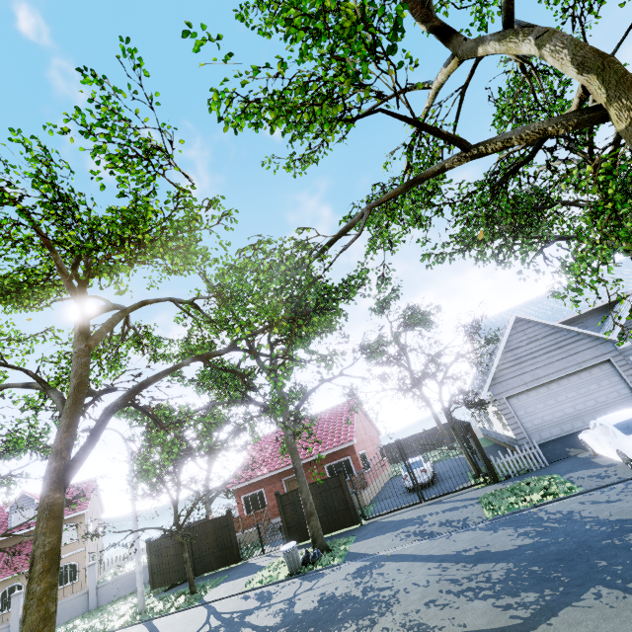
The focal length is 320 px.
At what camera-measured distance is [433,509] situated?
13523mm

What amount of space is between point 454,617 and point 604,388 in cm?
1441

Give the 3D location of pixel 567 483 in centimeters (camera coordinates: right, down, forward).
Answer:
(847, 564, 1065)

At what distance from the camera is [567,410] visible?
1530cm

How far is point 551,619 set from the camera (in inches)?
203

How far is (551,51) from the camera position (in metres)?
4.71

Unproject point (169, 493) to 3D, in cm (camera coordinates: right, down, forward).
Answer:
(-724, 875, 1560)

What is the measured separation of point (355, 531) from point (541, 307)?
2287 cm

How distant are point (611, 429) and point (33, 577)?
1572 cm

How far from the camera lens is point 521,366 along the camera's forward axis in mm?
16375

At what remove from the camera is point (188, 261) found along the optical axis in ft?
31.2

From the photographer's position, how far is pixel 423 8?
6.43 meters

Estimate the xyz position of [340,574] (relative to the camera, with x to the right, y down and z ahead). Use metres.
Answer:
(0.81, 8.59, 10.52)

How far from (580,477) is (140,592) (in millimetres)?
19100

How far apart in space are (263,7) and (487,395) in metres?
17.1

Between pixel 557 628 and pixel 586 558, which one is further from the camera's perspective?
pixel 586 558

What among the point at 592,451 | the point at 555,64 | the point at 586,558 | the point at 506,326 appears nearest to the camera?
the point at 555,64

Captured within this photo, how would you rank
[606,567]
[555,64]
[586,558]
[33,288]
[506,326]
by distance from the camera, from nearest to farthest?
[555,64] < [606,567] < [586,558] < [33,288] < [506,326]

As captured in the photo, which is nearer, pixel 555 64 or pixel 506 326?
pixel 555 64

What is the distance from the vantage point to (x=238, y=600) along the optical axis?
1166 cm

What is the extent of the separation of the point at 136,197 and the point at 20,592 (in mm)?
25944

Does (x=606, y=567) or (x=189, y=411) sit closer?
(x=606, y=567)

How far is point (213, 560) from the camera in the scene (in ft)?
56.9
